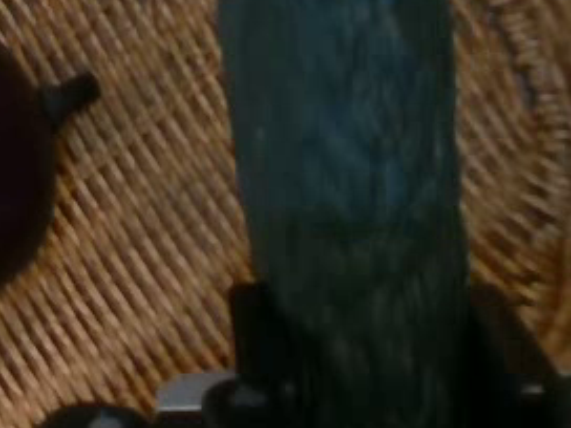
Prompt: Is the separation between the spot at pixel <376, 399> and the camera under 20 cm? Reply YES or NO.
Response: YES

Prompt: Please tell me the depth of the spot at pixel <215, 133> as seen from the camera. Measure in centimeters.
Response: Maybe 34.4 cm.

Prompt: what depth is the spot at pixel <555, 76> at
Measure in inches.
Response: Around 12.6 in.

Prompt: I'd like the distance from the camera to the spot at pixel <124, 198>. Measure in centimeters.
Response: Roughly 34.9 cm.

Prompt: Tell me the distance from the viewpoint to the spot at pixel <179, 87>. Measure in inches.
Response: 13.7 in, roughly.

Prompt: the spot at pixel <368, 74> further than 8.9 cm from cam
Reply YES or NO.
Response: YES

